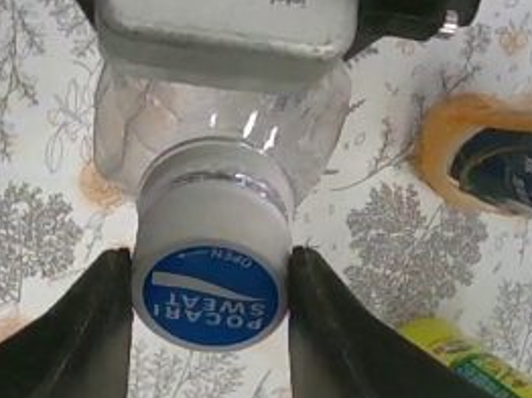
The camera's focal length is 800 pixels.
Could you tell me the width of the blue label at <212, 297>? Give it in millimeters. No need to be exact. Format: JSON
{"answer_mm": 24}
